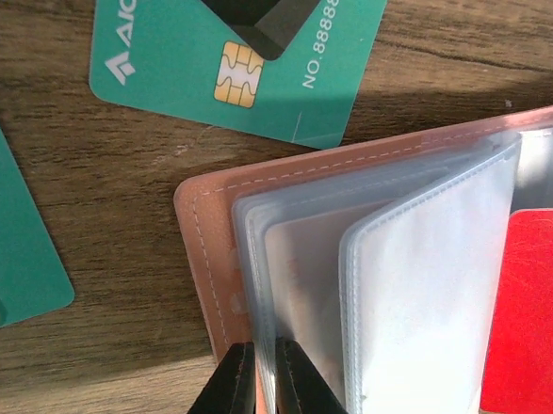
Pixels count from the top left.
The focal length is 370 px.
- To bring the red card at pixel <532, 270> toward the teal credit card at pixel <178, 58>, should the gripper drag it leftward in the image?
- yes
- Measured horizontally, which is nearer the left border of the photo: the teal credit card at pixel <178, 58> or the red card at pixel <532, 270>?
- the teal credit card
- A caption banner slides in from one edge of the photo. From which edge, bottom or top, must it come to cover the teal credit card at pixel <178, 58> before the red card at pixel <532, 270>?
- top
